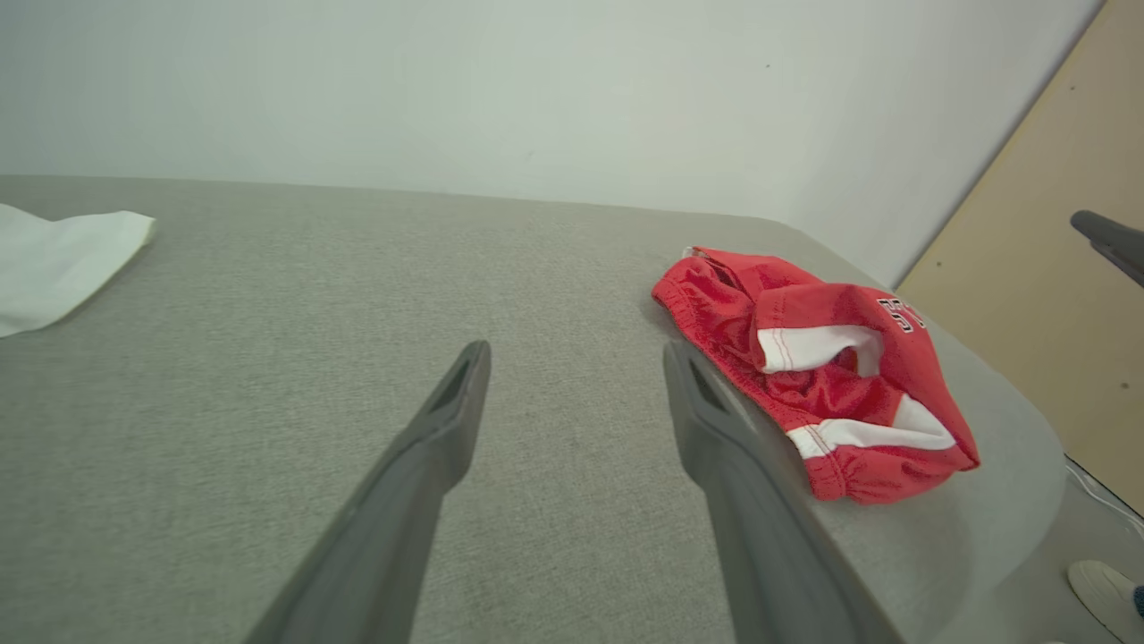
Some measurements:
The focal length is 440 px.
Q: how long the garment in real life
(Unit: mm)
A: Around 189 mm
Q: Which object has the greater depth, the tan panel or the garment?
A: The tan panel
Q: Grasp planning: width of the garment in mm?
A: Around 107 mm
